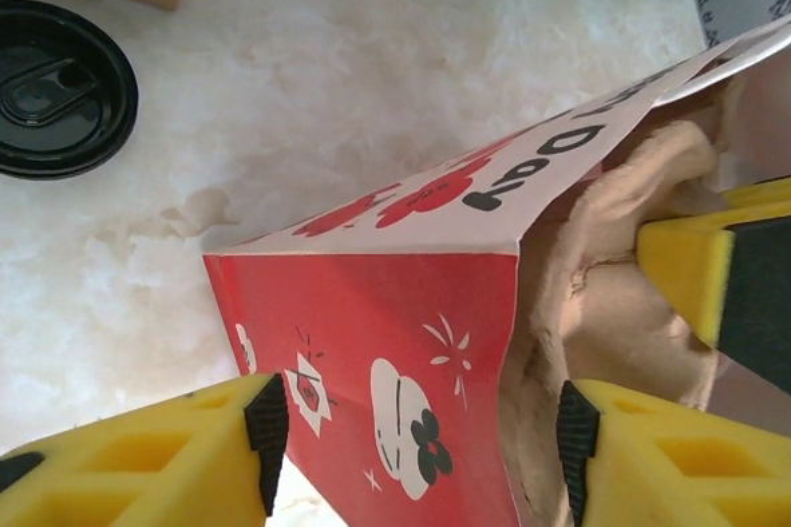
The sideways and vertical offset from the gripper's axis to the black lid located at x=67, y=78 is 19.3 centimeters to the left and 1.3 centimeters up.
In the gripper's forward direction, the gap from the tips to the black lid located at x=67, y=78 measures 21.4 centimeters.
